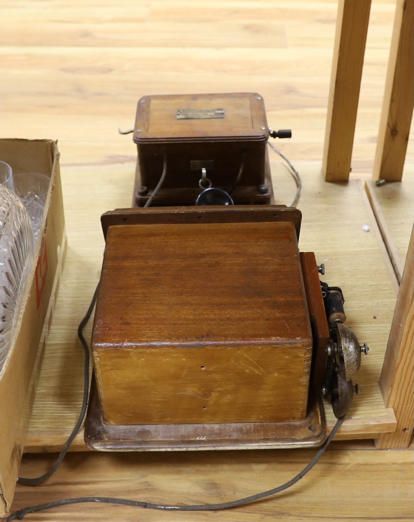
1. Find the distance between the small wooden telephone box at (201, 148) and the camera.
147.3 centimetres
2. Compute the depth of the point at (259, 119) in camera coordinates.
149.3 centimetres
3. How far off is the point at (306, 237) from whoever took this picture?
154.1 centimetres
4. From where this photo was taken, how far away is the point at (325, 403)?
128.8 centimetres
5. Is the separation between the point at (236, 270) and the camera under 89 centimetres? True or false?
false
